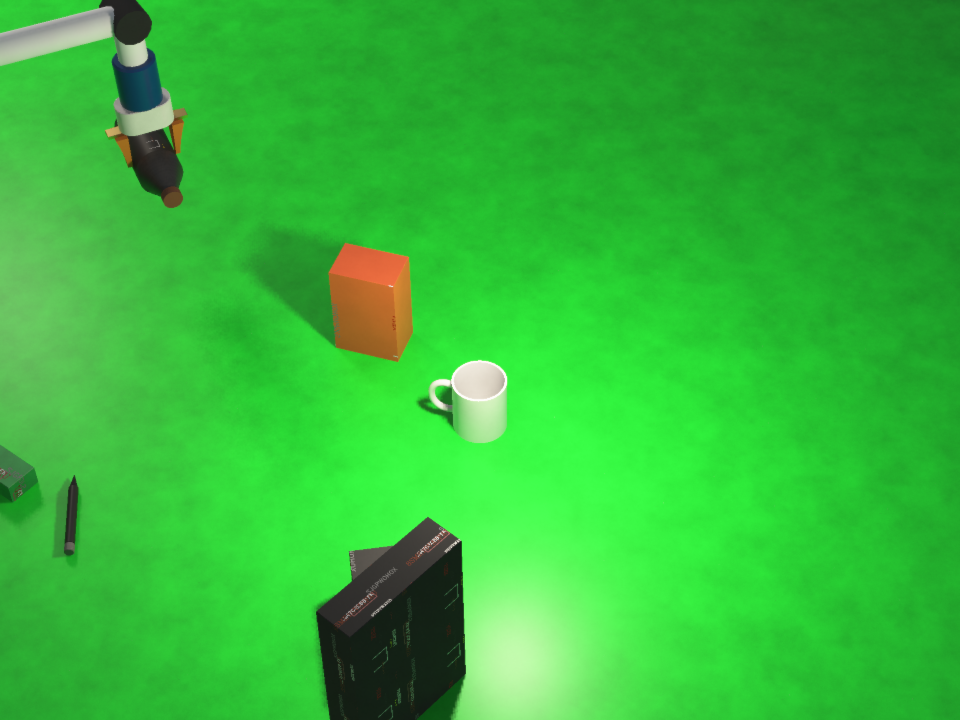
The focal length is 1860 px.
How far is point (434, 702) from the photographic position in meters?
2.383

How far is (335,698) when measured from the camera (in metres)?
2.253

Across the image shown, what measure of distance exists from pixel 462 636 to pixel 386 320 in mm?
580

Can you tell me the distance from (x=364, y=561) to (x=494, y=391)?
0.385 m

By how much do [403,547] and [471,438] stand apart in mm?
498

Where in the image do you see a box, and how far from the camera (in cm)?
[396,630], 219.8 cm

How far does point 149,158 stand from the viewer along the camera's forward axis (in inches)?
108.31

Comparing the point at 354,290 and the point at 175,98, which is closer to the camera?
the point at 354,290

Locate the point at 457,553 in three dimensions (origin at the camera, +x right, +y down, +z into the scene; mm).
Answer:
(-27, 231, 2221)

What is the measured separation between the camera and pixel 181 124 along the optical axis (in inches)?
108.28

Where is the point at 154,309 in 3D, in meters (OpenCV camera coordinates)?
(-0.506, -0.079, 2.888)

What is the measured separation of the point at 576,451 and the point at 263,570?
0.482m

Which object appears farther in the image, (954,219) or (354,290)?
(954,219)

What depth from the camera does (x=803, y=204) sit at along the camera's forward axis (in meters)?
3.038

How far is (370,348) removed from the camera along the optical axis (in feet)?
9.188

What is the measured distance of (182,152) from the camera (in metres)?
3.149

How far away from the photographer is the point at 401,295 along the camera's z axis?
8.987ft

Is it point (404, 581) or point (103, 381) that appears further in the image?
point (103, 381)
